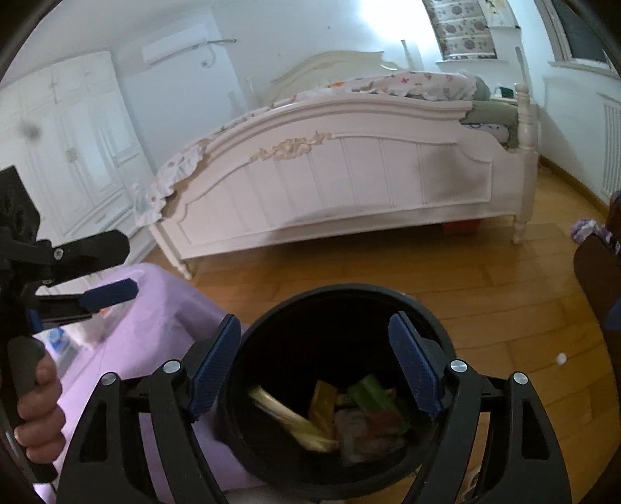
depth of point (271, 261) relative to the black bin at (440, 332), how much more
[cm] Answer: approx. 107.4 centimetres
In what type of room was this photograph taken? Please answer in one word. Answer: Bedroom
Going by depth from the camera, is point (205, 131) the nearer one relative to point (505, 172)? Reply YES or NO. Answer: NO
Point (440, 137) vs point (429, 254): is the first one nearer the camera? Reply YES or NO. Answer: YES
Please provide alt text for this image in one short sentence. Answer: Gripper jaws are positioned above a black bin holding several discarded items, with a white bed in the background.
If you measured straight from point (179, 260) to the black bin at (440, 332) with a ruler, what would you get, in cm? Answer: approx. 149.8 centimetres
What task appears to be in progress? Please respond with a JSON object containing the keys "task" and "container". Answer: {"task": "placing items into or retrieving items from a bin", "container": "black bin"}
